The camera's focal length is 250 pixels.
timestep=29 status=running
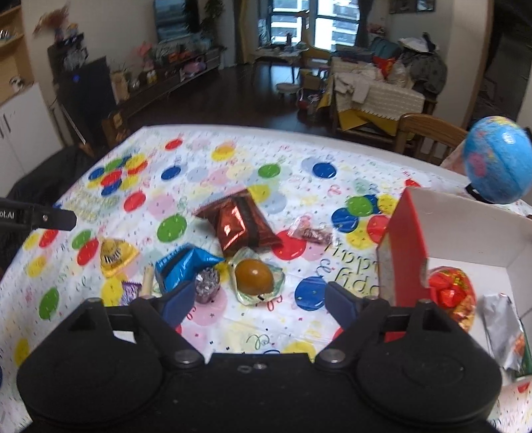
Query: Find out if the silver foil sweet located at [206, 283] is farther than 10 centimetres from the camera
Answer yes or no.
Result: Yes.
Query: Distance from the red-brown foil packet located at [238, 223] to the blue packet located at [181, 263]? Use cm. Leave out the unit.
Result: 8.1
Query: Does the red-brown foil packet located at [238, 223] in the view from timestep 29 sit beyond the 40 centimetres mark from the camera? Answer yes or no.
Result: No.
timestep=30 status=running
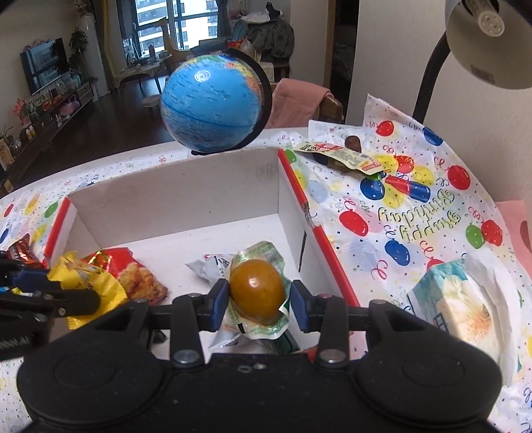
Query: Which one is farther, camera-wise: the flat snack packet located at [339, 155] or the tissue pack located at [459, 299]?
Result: flat snack packet
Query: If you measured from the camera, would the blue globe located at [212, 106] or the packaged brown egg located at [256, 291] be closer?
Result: packaged brown egg
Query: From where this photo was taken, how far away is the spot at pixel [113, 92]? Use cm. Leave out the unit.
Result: 341.2
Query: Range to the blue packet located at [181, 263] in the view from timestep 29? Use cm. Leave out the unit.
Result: 25.3
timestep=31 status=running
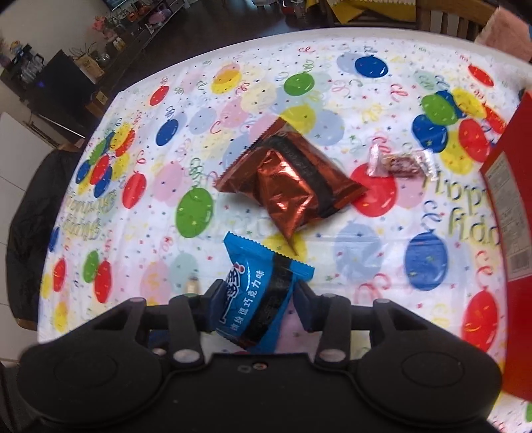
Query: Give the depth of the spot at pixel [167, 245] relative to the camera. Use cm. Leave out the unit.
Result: 23.5
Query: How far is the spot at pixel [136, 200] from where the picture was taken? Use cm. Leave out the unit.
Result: 27.2
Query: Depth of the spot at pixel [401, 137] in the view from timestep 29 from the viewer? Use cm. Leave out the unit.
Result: 68.1
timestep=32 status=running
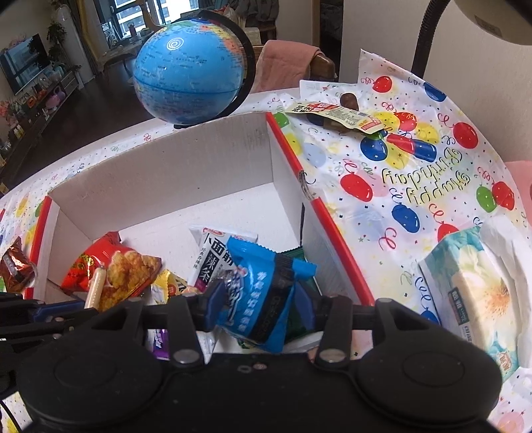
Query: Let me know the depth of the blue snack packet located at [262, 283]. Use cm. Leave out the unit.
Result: 13.7
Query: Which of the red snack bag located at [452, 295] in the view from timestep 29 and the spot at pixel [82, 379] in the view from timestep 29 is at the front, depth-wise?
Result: spot at pixel [82, 379] in the view from timestep 29
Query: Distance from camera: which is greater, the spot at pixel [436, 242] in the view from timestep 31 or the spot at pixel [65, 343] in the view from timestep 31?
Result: spot at pixel [436, 242] in the view from timestep 31
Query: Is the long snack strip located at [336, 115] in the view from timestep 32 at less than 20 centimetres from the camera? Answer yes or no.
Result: No.
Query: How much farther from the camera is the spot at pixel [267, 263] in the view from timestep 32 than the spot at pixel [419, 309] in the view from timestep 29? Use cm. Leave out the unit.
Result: 6.8
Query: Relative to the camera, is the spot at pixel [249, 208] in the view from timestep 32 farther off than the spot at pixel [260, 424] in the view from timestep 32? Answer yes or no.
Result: Yes.
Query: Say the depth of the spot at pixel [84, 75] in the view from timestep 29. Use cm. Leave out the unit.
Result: 142.7
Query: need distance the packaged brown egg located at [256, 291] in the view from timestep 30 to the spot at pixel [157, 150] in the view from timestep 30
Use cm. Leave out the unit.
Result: 47.2
